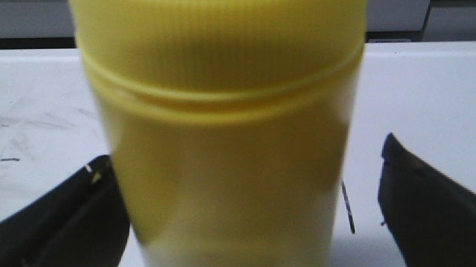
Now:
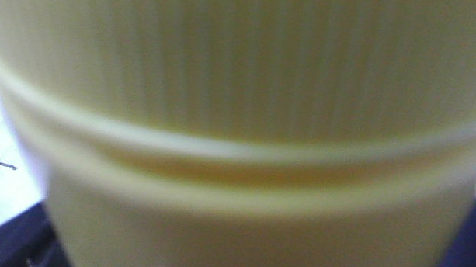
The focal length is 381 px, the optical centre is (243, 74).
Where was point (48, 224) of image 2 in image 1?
on the gripper
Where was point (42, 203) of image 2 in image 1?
on the gripper
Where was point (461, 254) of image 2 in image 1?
on the gripper
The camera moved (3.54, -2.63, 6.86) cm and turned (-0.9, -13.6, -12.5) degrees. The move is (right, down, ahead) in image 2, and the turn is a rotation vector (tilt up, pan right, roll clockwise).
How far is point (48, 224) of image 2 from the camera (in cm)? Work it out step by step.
In image 1: it moves with the camera, so can't triangulate
Estimated depth ~ 8.0 cm
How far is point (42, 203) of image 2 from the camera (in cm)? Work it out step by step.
In image 1: it moves with the camera, so can't triangulate
Estimated depth ~ 8.6 cm
